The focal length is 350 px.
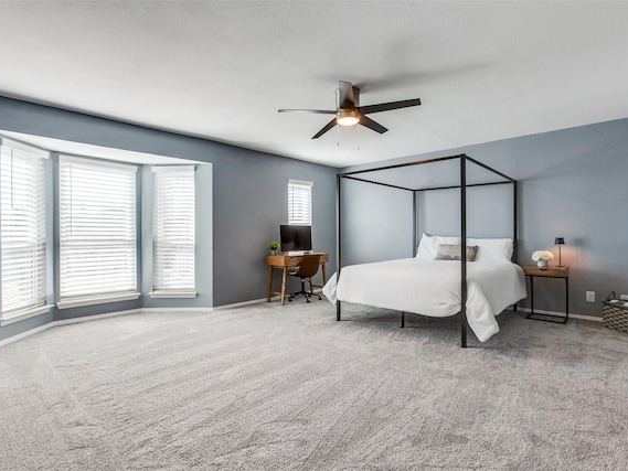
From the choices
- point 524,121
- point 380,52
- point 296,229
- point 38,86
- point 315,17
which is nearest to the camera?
point 315,17

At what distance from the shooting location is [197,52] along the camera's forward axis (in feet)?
8.61

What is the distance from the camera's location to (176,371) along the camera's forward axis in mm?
2838

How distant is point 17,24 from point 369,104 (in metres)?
2.89

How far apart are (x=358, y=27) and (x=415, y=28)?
1.25 ft

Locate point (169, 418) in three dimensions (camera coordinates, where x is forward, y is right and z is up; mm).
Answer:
(2102, -872, -1104)

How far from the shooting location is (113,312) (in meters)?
4.77

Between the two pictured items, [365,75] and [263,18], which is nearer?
[263,18]

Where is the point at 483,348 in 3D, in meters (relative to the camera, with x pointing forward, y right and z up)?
(3.37, 1.61, -1.07)

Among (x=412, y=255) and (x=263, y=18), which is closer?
(x=263, y=18)

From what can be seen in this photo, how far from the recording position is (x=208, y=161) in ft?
16.7

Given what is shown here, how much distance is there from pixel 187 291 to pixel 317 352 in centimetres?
266

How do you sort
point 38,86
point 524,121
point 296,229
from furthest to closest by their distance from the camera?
point 296,229 → point 524,121 → point 38,86

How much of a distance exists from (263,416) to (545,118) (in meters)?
4.50

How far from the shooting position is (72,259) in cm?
447

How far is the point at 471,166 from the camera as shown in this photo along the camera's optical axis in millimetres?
5454

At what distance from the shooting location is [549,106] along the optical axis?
12.6 feet

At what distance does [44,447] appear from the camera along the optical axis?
181 cm

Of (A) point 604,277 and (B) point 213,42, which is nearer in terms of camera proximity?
(B) point 213,42

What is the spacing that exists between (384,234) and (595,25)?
442 cm

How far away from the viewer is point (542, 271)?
4359mm

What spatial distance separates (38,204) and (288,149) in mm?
3396

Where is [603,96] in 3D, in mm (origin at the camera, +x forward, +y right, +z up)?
(3589, 2911, 1400)
